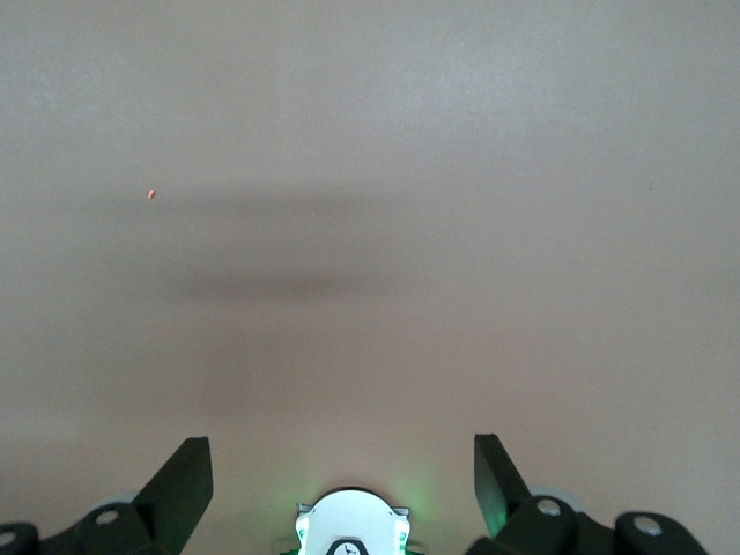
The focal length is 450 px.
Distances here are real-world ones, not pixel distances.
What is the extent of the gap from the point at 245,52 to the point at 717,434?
2.791 feet

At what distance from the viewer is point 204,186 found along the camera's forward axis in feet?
1.902

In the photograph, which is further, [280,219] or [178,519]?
[280,219]

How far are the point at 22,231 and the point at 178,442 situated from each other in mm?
380

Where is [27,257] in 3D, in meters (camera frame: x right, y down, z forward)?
(-0.482, -0.031, 0.618)

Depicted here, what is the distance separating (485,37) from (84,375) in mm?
728

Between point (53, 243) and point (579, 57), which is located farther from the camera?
point (53, 243)

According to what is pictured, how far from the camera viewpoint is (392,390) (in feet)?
2.181

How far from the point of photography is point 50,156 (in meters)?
0.574

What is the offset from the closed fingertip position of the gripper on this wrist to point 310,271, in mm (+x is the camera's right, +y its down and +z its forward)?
(-74, -71, 447)

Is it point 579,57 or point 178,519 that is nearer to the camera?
point 178,519

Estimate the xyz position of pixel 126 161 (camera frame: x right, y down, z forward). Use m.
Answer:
(-0.318, -0.152, 0.573)

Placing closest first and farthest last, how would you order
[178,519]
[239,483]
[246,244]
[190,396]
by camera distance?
[178,519] → [246,244] → [190,396] → [239,483]

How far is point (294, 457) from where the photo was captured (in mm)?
709

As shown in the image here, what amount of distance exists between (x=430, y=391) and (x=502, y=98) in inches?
16.14

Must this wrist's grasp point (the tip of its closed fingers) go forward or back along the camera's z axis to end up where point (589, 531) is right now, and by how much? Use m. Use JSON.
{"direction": "back", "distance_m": 0.062}

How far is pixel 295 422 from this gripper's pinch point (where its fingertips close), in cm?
55.9

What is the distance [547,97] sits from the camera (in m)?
0.532

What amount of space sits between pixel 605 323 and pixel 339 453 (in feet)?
1.448

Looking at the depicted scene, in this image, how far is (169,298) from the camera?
2.070ft

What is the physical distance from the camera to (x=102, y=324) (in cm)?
64.7

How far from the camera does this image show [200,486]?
0.460 ft

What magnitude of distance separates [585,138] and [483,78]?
0.479ft

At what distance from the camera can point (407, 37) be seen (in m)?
0.517

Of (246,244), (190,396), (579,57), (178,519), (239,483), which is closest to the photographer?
(178,519)

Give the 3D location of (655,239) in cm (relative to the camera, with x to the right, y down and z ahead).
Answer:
(37.0, -5.2, 58.2)

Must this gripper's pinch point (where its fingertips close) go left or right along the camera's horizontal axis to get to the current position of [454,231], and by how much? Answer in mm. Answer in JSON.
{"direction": "right", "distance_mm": 118}
